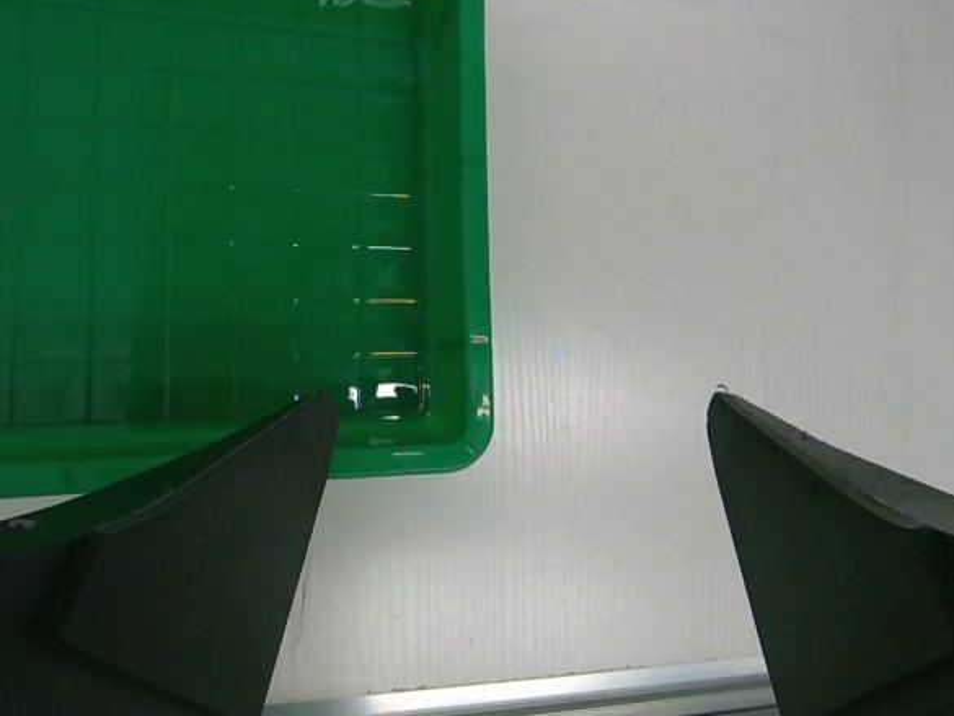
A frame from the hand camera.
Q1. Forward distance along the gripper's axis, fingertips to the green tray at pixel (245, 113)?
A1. 18.6 centimetres

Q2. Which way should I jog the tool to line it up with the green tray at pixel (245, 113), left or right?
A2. left

